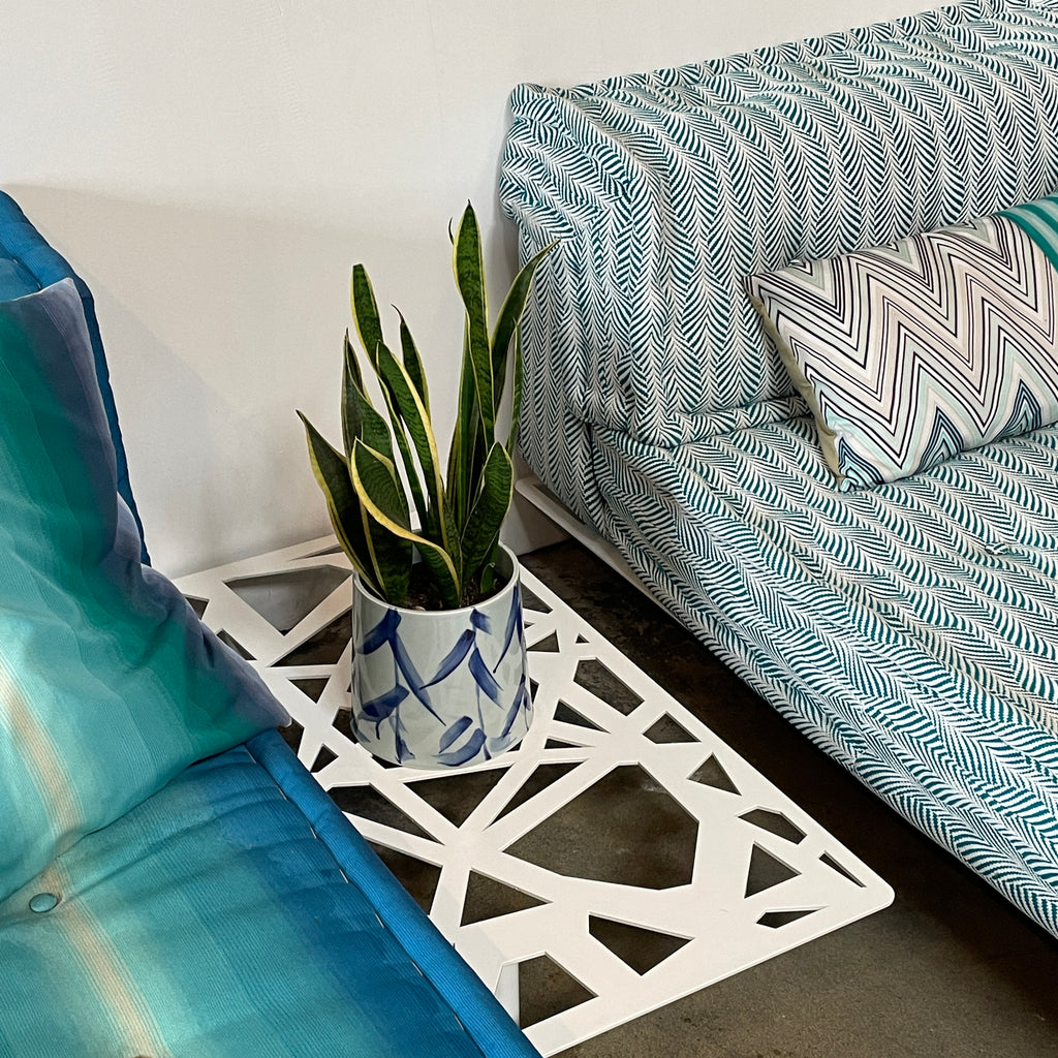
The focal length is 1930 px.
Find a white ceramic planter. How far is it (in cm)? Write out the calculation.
Pixel: (441, 678)
Endpoints: (352, 727), (524, 631)
Span in pixels = √((524 - 352)² + (727 - 631)²) = 197 px
True span ≈ 18.1 cm
Distance from the camera = focal length × true span / span in pixels = 1930 × 18.1 / 197 = 177.3 cm
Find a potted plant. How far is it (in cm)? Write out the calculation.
Pixel: (434, 537)
Endpoints: (434, 766), (468, 204)
Span in pixels = √((468 - 434)² + (766 - 204)²) = 563 px
True span ≈ 52.0 cm
Distance from the camera = focal length × true span / span in pixels = 1930 × 52.0 / 563 = 178.3 cm
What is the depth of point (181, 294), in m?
2.08
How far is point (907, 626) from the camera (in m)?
1.85
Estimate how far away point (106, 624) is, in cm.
155.4
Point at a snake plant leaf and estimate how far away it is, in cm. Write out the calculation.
Pixel: (475, 315)
Endpoints: (467, 206), (490, 442)
Span in pixels = √((490 - 467)² + (442 - 206)²) = 237 px
True span ≈ 21.8 cm
Distance from the camera = focal length × true span / span in pixels = 1930 × 21.8 / 237 = 177.5 cm
